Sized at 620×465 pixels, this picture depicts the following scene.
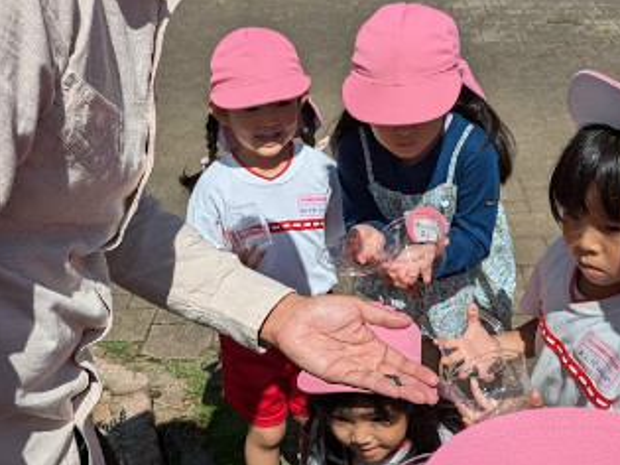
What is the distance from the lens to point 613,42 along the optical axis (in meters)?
7.91

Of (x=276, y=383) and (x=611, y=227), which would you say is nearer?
(x=611, y=227)

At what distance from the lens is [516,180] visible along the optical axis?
5352mm

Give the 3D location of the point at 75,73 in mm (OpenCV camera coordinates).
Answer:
(-314, -213, 1252)

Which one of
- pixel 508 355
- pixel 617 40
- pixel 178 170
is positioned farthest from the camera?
pixel 617 40

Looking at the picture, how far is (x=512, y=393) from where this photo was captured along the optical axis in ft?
7.32

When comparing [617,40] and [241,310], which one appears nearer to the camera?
[241,310]

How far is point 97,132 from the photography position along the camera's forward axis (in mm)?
1342

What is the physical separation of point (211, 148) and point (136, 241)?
4.45ft

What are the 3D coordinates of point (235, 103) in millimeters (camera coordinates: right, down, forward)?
(-230, -394, 2887)

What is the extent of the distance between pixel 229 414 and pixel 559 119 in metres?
3.49

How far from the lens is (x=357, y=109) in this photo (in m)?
2.81

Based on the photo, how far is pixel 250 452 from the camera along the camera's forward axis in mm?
3066

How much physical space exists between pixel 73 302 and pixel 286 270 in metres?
1.59

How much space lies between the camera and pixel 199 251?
2.06 metres

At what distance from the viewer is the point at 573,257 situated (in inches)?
91.2

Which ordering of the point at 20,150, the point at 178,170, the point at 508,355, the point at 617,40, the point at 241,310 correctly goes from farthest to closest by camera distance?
the point at 617,40
the point at 178,170
the point at 508,355
the point at 241,310
the point at 20,150

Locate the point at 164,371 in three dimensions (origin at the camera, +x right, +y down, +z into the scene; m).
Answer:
(-0.61, 0.58, 3.94)

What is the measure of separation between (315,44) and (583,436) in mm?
7278

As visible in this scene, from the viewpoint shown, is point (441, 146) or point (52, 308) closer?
point (52, 308)

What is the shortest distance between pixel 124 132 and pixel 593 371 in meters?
1.35

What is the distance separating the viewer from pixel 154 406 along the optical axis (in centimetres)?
367

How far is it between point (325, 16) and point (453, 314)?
684 centimetres
